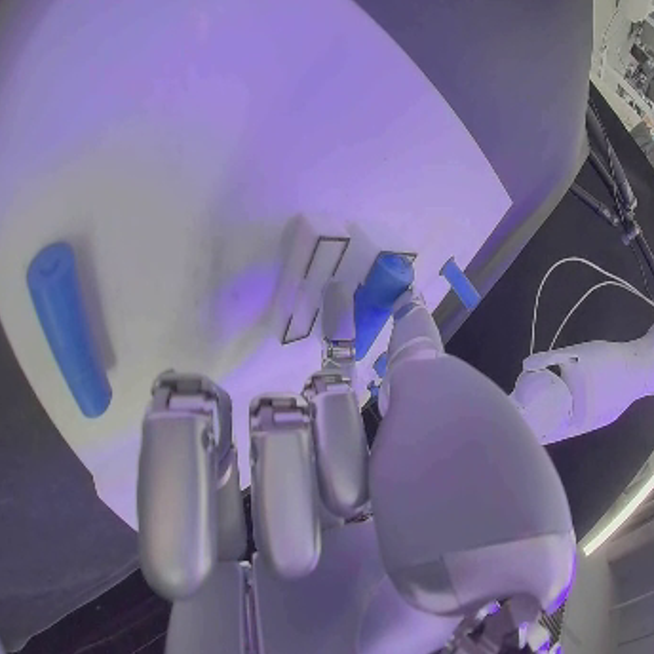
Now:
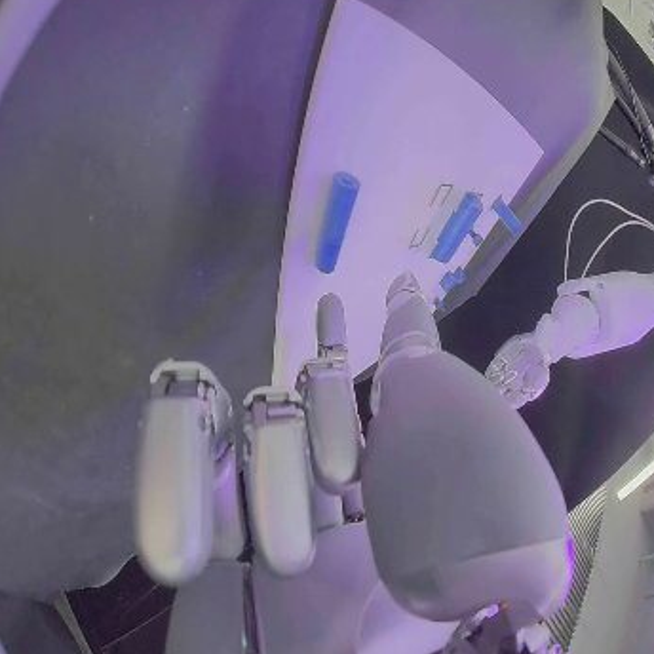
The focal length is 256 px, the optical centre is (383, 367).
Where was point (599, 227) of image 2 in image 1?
[572, 288]
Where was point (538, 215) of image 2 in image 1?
[502, 279]
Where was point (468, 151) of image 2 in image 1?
[386, 184]
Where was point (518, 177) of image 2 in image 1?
[478, 235]
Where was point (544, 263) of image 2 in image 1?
[507, 330]
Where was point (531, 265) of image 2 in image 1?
[493, 332]
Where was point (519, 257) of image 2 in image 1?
[480, 324]
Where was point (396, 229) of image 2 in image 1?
[256, 321]
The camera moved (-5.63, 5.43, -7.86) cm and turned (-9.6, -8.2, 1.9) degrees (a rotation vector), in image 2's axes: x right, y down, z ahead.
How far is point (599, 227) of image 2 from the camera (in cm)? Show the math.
Match in image 1: (572, 288)
Lens distortion: too large to triangulate
Estimated depth ≈ 53.7 cm
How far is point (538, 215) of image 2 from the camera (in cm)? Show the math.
Match in image 1: (502, 279)
Lens distortion: too large to triangulate
Estimated depth ≈ 64.0 cm
